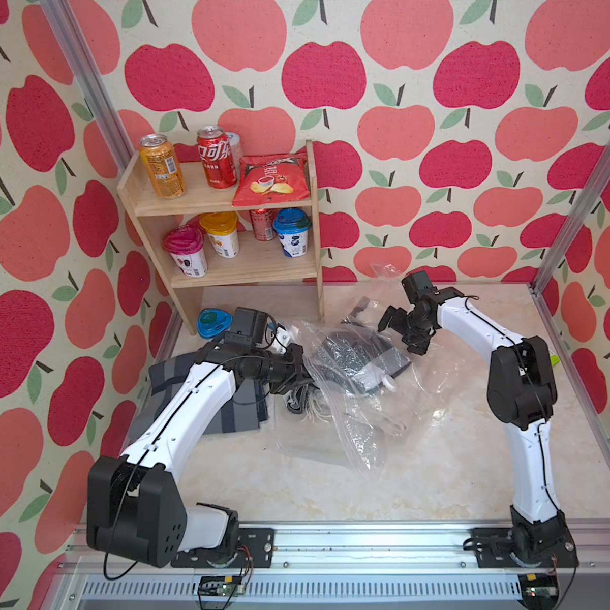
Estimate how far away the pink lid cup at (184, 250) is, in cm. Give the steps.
Physical span ≈ 8.5 cm
Opposite edges: (166, 251), (203, 248)
Span in pixels = √((203 − 166)² + (251 − 248)²) = 37 px
Focal length ≈ 370 px
Depth = focal length × physical span / span in pixels = 370 × 8.5 / 37 = 85.0 cm
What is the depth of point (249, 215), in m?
0.98
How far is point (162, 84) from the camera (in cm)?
82.0
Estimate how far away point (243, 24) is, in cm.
75.1
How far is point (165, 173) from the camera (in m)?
0.75
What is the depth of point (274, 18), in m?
0.74
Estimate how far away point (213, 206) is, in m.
0.79
